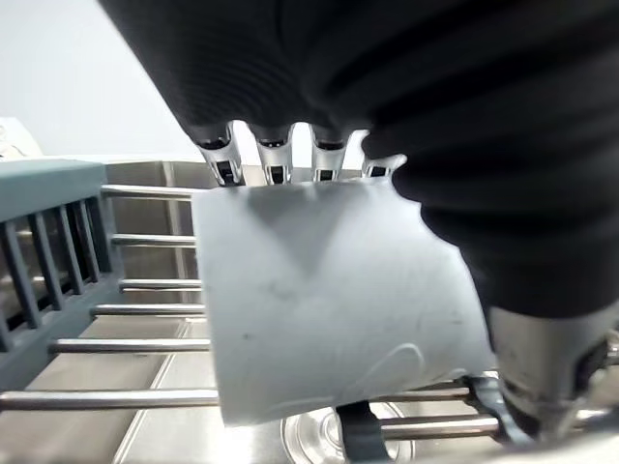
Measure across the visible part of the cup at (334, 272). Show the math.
Physical span ~ 8.1 cm
Edges: (317, 183), (360, 399)
Span in the image = sqrt((360 - 317)**2 + (399 - 183)**2) = 220 px
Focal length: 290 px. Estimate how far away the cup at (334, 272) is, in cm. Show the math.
Distance from the camera = focal length * physical span / span in the image = 290 * 8.1 / 220 = 10.7 cm
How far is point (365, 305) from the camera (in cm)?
10.5
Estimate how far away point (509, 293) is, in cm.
6.5
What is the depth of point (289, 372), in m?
0.10
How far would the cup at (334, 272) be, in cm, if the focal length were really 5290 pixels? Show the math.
Distance from the camera = focal length * physical span / span in the image = 5290 * 8.1 / 220 = 194.8 cm
